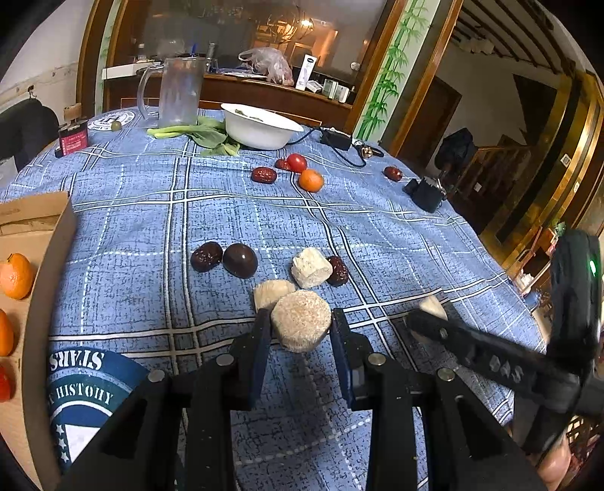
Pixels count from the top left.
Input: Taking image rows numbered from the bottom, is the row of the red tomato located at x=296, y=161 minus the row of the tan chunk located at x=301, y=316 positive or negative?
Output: Positive
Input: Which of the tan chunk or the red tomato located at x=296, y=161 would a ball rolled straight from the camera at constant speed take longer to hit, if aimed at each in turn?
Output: The red tomato
